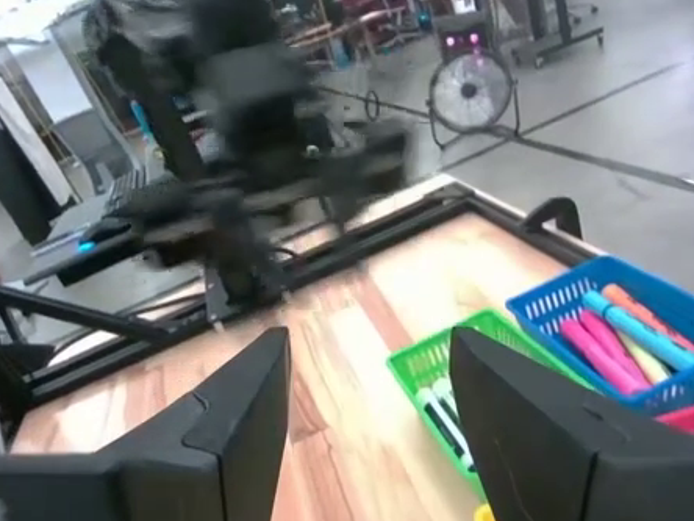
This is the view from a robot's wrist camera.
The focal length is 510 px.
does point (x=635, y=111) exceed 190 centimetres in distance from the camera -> Yes
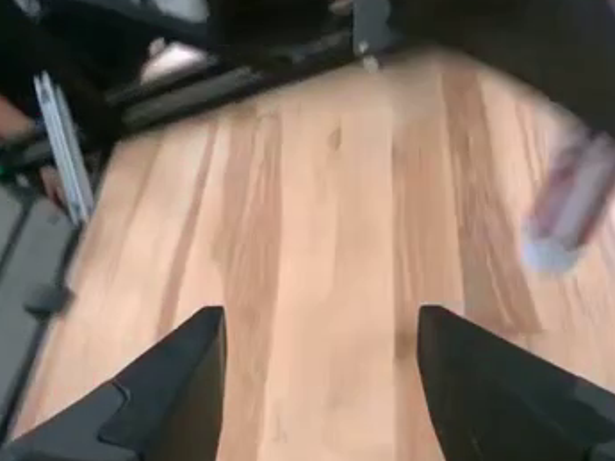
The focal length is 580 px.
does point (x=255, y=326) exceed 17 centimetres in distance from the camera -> Yes
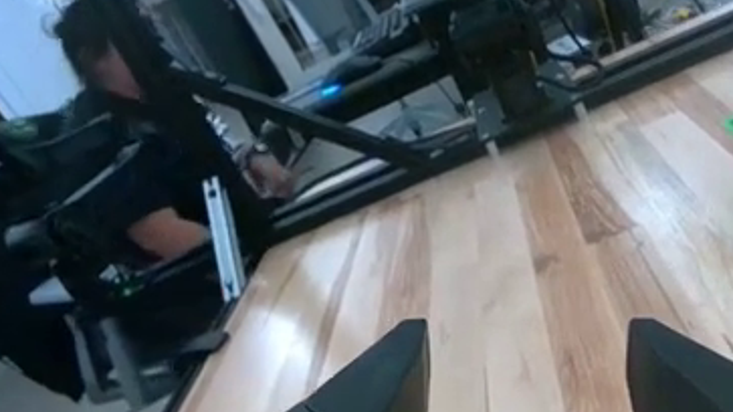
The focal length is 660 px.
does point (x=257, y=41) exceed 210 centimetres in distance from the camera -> Yes
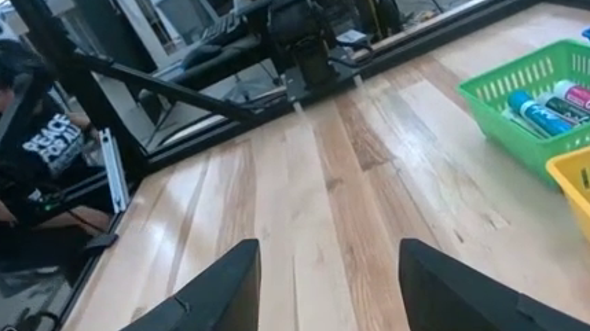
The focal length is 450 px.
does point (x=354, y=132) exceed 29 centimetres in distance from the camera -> Yes
